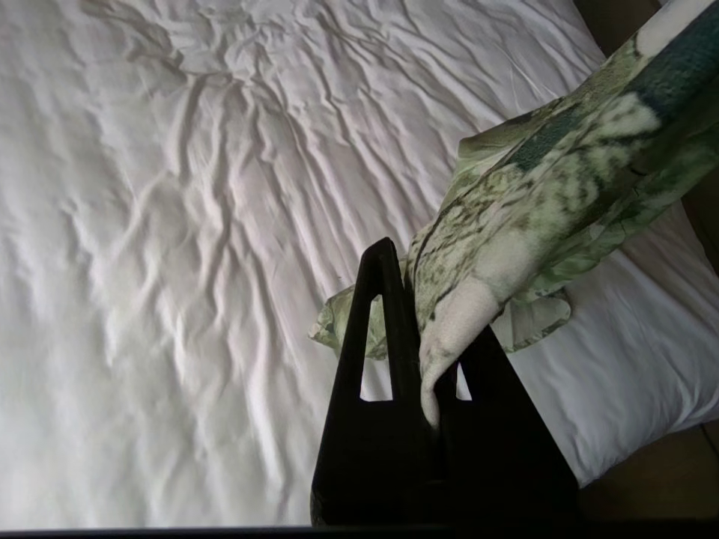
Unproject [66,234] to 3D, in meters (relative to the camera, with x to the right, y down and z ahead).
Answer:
(-0.347, -0.041, 0.570)

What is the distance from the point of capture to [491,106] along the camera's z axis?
2.455ft

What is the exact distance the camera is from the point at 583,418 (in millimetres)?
626

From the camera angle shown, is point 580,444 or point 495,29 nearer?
point 580,444

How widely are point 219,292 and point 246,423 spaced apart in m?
0.159

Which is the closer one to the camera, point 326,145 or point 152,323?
point 152,323

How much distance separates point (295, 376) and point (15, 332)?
1.019 feet

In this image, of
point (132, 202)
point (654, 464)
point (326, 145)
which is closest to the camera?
point (132, 202)

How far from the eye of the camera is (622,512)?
45.51 inches

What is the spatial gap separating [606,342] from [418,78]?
0.472 meters

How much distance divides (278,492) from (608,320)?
49.0 cm

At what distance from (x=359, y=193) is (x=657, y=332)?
0.460m

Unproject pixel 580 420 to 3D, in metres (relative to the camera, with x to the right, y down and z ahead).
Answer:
(0.290, 0.198, 0.624)

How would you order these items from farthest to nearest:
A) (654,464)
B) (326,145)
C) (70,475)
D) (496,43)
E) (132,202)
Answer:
(654,464)
(496,43)
(326,145)
(132,202)
(70,475)

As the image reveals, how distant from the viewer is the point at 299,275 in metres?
0.615

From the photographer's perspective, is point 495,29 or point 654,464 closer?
point 495,29

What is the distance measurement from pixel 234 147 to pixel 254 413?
34.8 cm

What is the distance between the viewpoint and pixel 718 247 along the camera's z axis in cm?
147.5

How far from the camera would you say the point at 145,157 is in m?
0.621

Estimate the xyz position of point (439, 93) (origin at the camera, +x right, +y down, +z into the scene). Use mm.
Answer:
(122, -268, 738)

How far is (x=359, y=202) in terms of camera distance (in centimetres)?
66.1

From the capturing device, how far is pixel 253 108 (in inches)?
26.57

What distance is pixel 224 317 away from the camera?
57.8 centimetres
